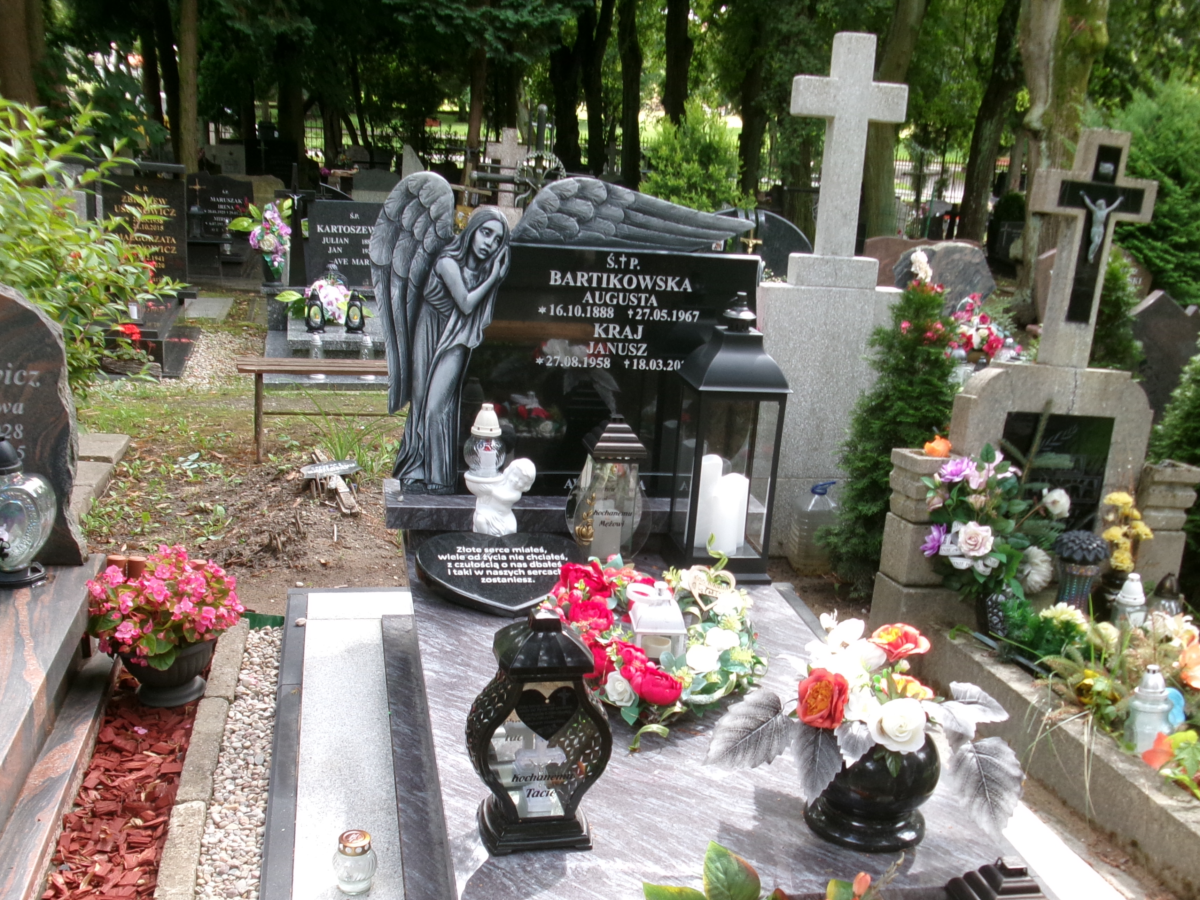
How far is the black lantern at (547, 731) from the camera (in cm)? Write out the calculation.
Edge pixels: (538, 608), (552, 849)
Actual span ~ 37.4 cm
Span in the image = sqrt((552 - 538)**2 + (849 - 608)**2) = 241 px
Focal length ~ 1300 px
Distance from the camera = focal length * actual span / span in the image = 1300 * 37.4 / 241 = 201.7 cm
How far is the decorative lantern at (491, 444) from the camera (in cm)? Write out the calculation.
Edge pixels: (488, 403), (488, 476)
Actual span ~ 17.1 cm
Span in the image = 476 - 403 = 73 px
Distance from the camera = focal length * actual span / span in the image = 1300 * 17.1 / 73 = 304.5 cm
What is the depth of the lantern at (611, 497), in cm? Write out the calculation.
Edge pixels: (621, 417), (584, 555)
Actual span ~ 36.2 cm
Span in the image = sqrt((621 - 584)**2 + (555 - 417)**2) = 143 px
Distance from the camera = focal length * actual span / span in the image = 1300 * 36.2 / 143 = 329.1 cm
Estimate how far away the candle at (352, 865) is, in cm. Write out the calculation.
Edge pixels: (354, 829), (354, 894)
Actual span ~ 11.9 cm
Span in the image = 894 - 829 = 65 px
Distance from the camera = focal length * actual span / span in the image = 1300 * 11.9 / 65 = 238.0 cm
